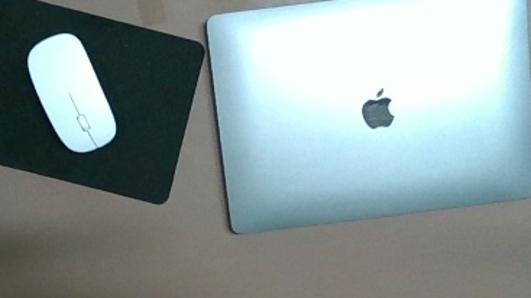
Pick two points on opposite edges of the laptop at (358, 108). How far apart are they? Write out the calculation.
Real span ~ 30.0 cm
Endpoints: (219, 125), (529, 88)
Apparent span = sqrt((529 - 219)**2 + (125 - 88)**2) = 312 px
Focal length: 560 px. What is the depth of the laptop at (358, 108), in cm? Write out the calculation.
Depth = focal length * real span / apparent span = 560 * 30.0 / 312 = 53.8 cm
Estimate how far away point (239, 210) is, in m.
0.550
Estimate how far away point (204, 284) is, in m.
0.566
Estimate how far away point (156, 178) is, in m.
0.552
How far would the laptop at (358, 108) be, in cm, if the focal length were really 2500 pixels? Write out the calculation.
Depth = focal length * real span / apparent span = 2500 * 30.0 / 312 = 240.4 cm
